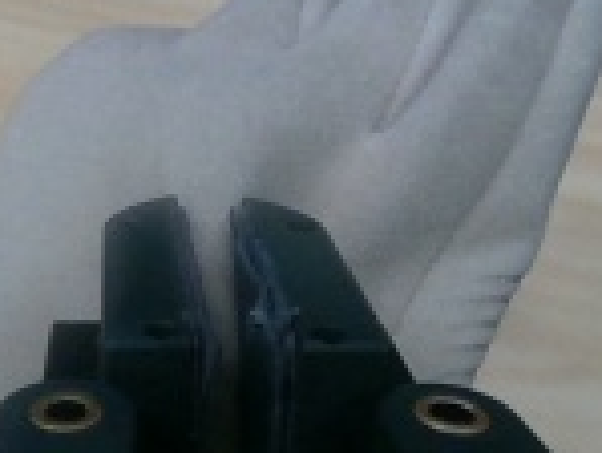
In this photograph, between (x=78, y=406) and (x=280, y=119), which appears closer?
(x=78, y=406)

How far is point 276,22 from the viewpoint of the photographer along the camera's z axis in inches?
4.47

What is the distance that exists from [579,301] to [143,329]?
240 mm

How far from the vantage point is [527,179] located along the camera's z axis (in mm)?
111

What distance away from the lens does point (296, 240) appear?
0.087 m

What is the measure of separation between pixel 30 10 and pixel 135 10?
45 millimetres

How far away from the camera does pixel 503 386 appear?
0.265m

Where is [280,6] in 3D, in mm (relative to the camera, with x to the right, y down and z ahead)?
(-3, -28, 116)

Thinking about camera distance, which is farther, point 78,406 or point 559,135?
point 559,135

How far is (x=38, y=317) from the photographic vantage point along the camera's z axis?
0.099 metres

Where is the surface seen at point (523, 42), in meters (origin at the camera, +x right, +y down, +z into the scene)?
(0.025, -0.022, 0.111)

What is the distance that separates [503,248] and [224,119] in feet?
0.123

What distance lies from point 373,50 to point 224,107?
0.020 meters

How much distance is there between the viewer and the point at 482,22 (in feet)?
0.364

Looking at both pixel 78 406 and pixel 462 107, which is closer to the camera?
pixel 78 406

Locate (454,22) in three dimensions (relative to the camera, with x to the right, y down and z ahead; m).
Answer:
(0.018, -0.025, 0.112)

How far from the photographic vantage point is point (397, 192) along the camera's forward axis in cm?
10.5

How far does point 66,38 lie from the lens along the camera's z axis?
35.3 centimetres

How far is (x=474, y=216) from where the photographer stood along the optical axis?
111 millimetres

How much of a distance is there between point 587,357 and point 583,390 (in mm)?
12

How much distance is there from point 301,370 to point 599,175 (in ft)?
0.928
